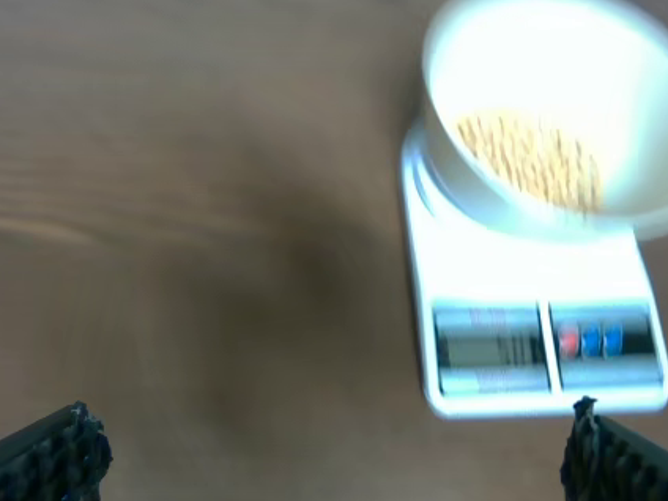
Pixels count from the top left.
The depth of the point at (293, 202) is thirty-four centimetres.
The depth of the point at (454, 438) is twenty-eight centimetres.
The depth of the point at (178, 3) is forty-one centimetres.
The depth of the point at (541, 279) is thirty-one centimetres.
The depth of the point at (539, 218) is twenty-four centimetres.
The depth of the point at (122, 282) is thirty centimetres.
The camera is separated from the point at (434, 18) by forty-four centimetres.
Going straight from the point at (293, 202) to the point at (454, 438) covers eighteen centimetres.
